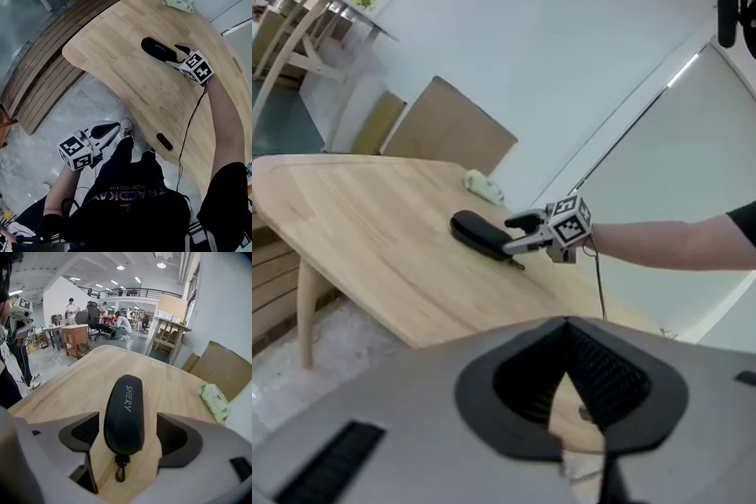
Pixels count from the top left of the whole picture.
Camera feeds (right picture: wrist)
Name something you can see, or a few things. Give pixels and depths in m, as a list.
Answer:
- case (478, 235): 0.420 m

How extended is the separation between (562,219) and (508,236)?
152mm

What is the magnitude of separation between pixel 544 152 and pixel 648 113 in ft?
2.183

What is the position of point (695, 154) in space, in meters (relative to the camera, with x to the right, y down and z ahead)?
(1.068, -0.554, 0.645)

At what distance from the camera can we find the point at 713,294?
882 mm

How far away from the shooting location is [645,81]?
0.514m

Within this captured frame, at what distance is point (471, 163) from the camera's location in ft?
2.987

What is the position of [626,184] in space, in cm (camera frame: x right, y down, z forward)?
(65.1, -36.4, 84.9)

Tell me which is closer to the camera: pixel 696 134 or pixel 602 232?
pixel 602 232

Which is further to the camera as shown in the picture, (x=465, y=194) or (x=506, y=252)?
(x=465, y=194)

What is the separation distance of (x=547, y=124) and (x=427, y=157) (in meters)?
0.638

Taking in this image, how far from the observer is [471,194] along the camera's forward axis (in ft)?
2.238

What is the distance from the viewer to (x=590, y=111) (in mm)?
665

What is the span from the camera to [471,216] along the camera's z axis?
17.12 inches

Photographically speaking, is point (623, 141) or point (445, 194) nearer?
point (445, 194)

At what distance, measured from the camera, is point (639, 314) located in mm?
810

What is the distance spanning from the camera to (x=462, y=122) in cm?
85.3

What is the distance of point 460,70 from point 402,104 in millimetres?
377
